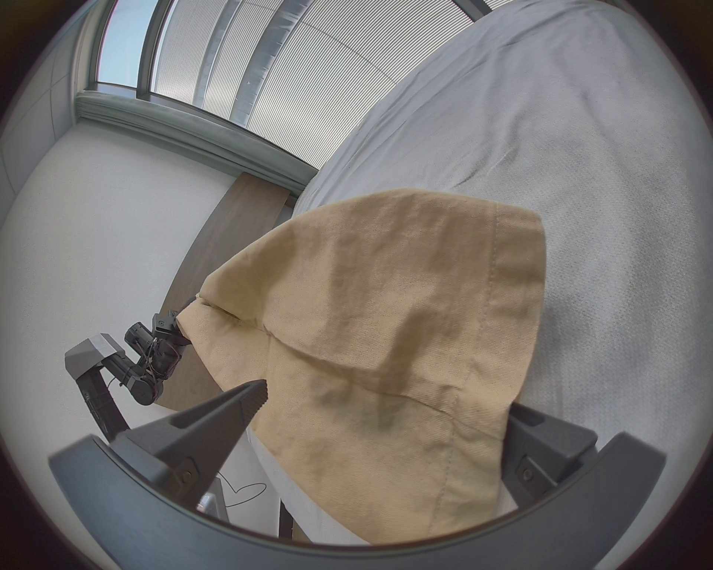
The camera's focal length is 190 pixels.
1. I'd like the distance from the camera to the surface at (232, 185). No need to be exact.
The camera is 108 cm from the surface at (232, 185).
2. From where this photo was taken, how far away is the surface at (321, 155)? No need to be exact.
Its depth is about 116 cm.
3. What's the camera's distance to the surface at (438, 176)? No need to be exact.
20 cm.
4. Which is at a greater distance from the camera, the surface at (191, 263) or the surface at (331, 149)?
The surface at (331, 149) is more distant.
5. Work out how far the surface at (254, 213) is from the camera's viewpoint. No need to be exact.
It's roughly 112 cm from the lens.
6. What's the distance to the surface at (308, 126) from the camera position? No need to be exact.
It's roughly 98 cm from the lens.
7. How much distance lies between the surface at (321, 155) and the surface at (191, 263), point to point? No need to be exact.
Close to 106 cm.
